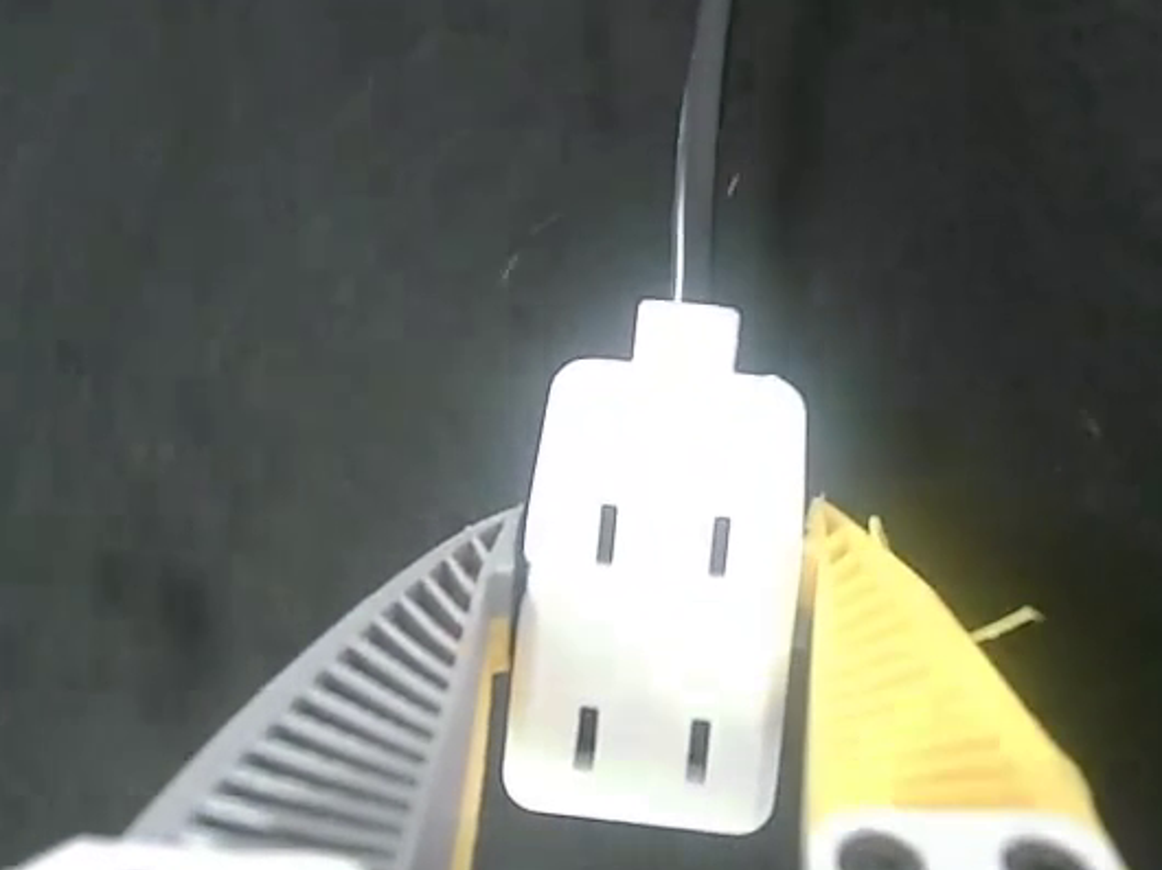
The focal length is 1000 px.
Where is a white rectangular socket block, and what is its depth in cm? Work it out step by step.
Position in the image: (667, 502)
Endpoints: (634, 823), (687, 304)
Size in pixels = sqrt((687 - 634)**2 + (823 - 304)**2) = 522 px
Real size ~ 6.0 cm
Depth = focal length * real size / size in pixels = 1000 * 6.0 / 522 = 11.5 cm
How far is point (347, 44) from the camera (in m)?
0.154
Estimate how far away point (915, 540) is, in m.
0.160
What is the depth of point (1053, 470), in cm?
15.8
